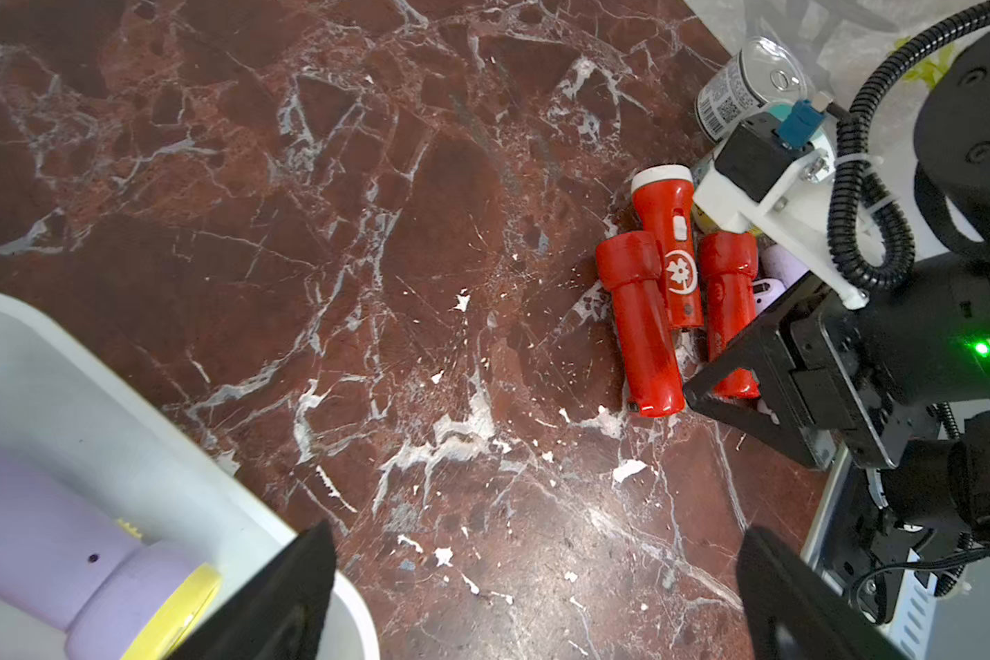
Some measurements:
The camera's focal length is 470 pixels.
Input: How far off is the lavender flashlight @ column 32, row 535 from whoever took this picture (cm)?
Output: 18.3 cm
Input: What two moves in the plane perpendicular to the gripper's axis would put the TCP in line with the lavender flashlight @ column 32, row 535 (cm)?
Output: 19.8 cm left; 7.7 cm down
